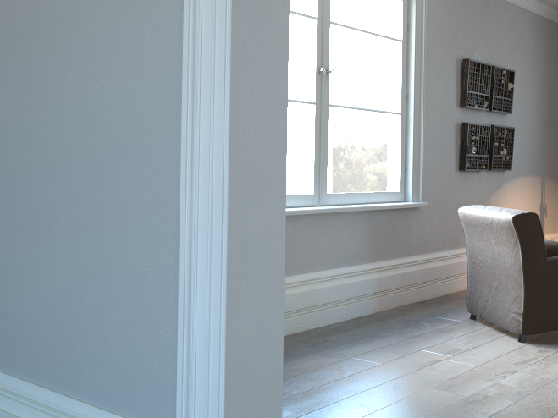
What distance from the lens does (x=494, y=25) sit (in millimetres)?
7018

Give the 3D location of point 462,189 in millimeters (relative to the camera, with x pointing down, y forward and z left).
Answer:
(-177, 6627, -1586)

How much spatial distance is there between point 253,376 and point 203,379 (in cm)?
13

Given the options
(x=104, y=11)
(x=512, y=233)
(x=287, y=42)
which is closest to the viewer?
(x=287, y=42)

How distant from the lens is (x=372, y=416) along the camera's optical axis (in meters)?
3.23

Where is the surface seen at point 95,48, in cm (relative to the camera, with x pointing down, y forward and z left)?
(-46, 210, 53)

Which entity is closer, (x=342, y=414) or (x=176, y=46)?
(x=176, y=46)

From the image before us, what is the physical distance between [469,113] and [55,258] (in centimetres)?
510

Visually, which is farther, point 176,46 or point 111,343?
point 111,343

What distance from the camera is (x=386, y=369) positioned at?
13.1 feet

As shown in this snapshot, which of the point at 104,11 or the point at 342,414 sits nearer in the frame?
the point at 104,11

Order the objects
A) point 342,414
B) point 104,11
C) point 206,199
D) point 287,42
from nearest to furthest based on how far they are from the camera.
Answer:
point 206,199 < point 287,42 < point 104,11 < point 342,414

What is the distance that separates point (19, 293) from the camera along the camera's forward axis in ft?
7.76

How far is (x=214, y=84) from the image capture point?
179 centimetres

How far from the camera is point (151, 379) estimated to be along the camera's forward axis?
6.52 ft

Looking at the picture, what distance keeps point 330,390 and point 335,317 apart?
152 cm

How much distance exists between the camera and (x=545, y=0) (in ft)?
24.9

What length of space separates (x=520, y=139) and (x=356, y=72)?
19059 millimetres

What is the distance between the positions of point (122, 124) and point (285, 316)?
283 centimetres

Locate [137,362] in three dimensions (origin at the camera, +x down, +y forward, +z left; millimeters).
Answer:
(412, 2020, 380)

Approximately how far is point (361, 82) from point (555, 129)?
18.1 meters

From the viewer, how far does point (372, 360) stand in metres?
4.15

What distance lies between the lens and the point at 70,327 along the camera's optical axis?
2203 mm
